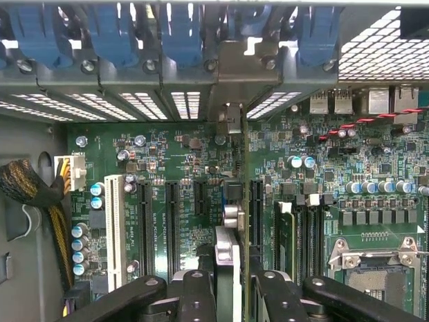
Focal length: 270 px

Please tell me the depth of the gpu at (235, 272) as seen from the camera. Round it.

12 centimeters

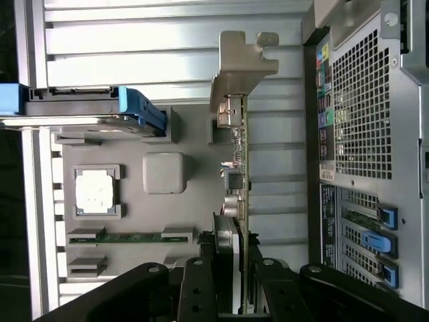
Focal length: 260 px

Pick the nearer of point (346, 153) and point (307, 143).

point (346, 153)

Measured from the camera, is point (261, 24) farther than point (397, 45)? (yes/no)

yes

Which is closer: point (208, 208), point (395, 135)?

point (395, 135)

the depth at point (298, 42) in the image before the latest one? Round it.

8 centimeters

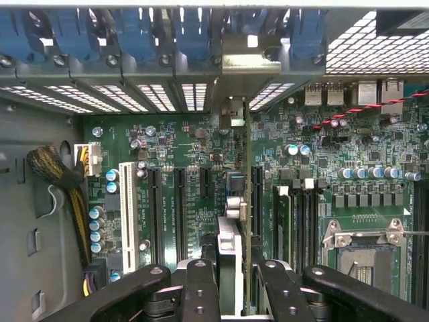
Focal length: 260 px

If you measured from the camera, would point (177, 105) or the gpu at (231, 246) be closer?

the gpu at (231, 246)

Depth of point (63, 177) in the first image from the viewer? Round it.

16 centimeters

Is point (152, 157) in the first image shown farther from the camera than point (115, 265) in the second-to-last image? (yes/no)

no

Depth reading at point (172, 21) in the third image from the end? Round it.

8 centimeters

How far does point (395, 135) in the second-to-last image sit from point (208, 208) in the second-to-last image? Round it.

21 centimeters

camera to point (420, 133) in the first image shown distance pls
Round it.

21 centimeters

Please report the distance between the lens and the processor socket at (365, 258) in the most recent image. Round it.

22 centimeters

